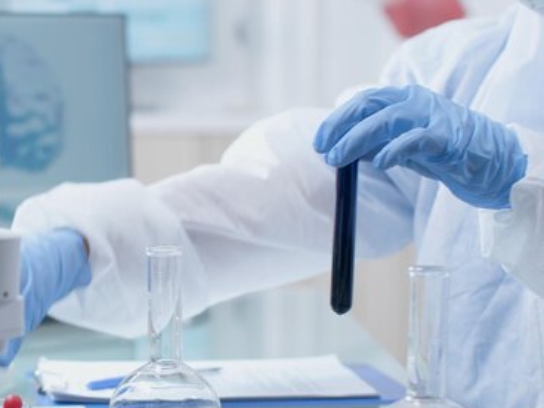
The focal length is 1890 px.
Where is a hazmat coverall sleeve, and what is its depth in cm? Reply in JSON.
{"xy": [219, 225], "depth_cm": 177.6}
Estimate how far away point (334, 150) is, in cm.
137.1
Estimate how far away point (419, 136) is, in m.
1.385
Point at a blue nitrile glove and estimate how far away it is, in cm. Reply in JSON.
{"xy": [426, 142], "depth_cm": 139.7}
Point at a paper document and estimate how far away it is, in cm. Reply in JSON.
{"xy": [219, 379], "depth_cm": 164.7}
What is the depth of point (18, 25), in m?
2.228
